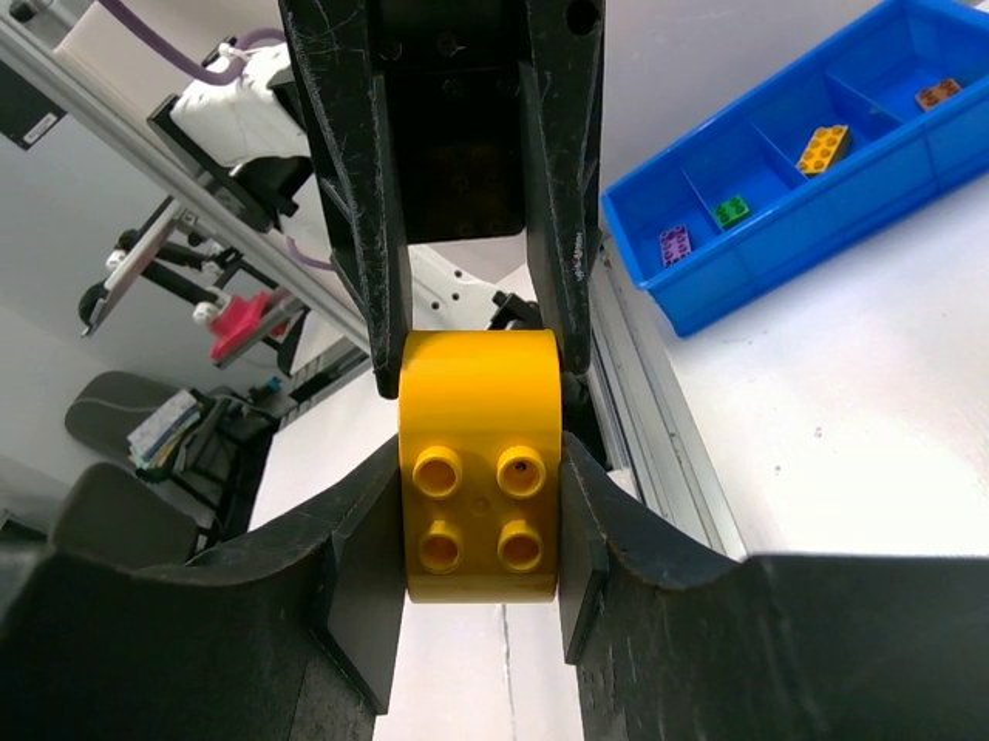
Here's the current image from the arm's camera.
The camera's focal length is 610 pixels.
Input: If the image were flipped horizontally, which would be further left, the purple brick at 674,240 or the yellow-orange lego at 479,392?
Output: the purple brick
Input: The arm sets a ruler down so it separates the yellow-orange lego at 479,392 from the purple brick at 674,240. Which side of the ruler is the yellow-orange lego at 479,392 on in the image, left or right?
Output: left
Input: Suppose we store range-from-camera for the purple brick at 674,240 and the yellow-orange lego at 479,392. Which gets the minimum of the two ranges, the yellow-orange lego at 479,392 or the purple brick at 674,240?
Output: the yellow-orange lego
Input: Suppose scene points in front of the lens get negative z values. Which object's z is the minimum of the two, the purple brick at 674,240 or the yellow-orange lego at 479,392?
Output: the purple brick
